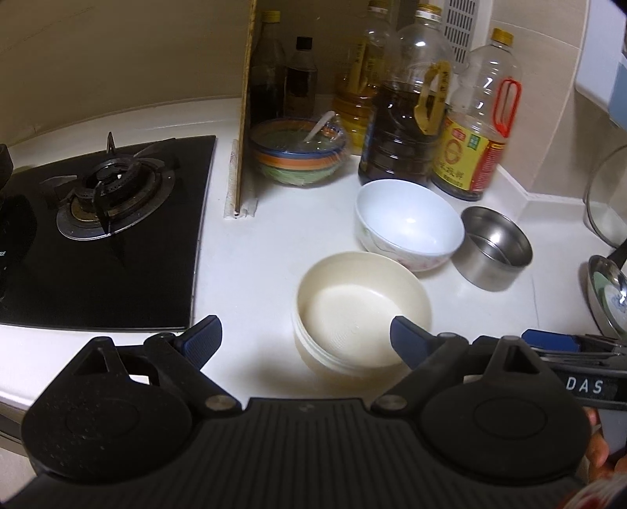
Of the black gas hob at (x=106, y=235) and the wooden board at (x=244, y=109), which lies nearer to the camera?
wooden board
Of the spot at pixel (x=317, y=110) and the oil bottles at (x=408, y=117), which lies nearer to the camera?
oil bottles at (x=408, y=117)
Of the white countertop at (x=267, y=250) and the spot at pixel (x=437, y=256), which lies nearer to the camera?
spot at pixel (x=437, y=256)
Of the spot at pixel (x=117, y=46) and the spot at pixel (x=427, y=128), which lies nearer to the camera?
spot at pixel (x=427, y=128)
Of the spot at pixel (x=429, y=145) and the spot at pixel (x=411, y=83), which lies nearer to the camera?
spot at pixel (x=411, y=83)
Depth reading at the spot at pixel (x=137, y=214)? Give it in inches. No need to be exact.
13
